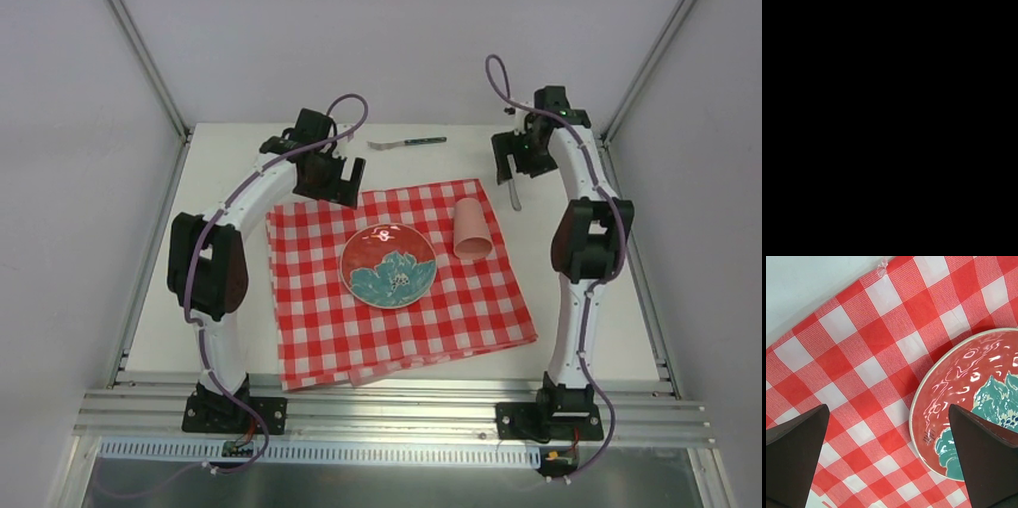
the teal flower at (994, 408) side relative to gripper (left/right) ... Right.
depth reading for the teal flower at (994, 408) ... 28.0 cm.
